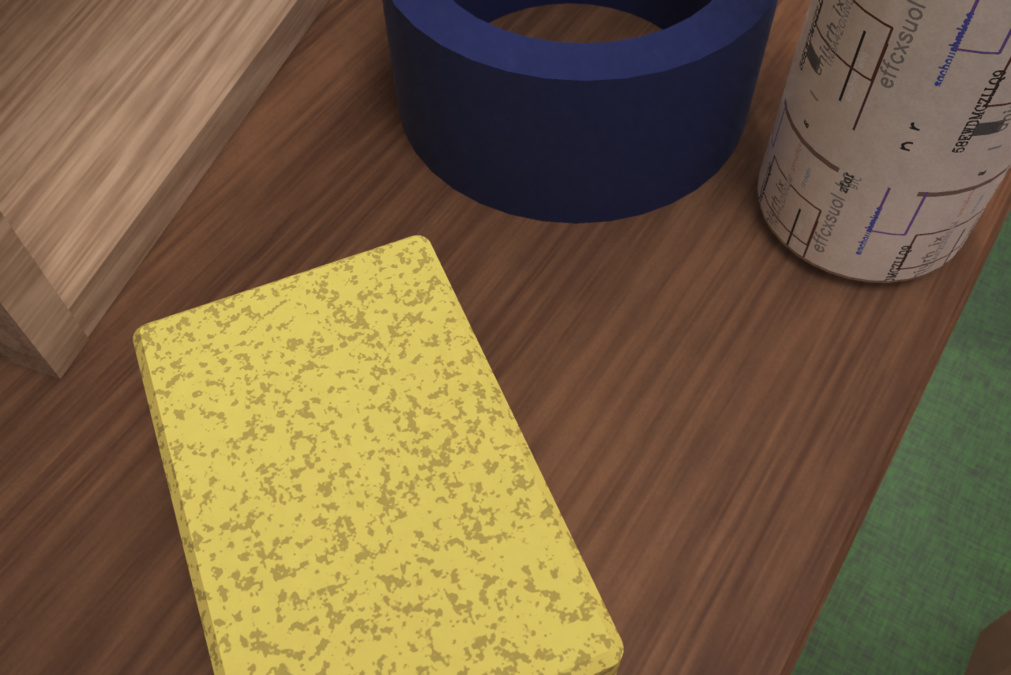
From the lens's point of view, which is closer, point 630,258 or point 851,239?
point 851,239

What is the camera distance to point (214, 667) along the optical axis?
0.15m

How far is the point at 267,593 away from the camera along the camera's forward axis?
0.16 meters

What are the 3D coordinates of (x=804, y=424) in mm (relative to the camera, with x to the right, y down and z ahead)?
(67, 20, 216)

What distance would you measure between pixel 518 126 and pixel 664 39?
1.50 inches

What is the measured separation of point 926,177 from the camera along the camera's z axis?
7.93 inches

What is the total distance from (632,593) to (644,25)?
0.576 feet

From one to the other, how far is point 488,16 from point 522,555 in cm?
18.7

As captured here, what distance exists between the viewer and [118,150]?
249 millimetres

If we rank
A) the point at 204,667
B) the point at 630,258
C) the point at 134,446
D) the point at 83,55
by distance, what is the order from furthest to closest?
the point at 83,55, the point at 630,258, the point at 134,446, the point at 204,667

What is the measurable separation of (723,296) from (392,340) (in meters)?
0.09

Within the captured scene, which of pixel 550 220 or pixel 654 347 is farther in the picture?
pixel 550 220

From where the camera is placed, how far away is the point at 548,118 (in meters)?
0.22

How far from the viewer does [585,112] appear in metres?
0.22

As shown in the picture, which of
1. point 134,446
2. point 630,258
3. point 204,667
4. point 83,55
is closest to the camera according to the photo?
point 204,667

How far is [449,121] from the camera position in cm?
23.5

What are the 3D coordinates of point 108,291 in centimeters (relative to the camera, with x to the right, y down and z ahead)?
(-9.7, -1.1, 23.4)

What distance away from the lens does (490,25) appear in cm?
22.0

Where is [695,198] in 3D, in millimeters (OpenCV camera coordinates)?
(50, -37, 253)

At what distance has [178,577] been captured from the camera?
19.9 centimetres

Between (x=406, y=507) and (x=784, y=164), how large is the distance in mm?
124

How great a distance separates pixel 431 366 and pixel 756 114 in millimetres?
141
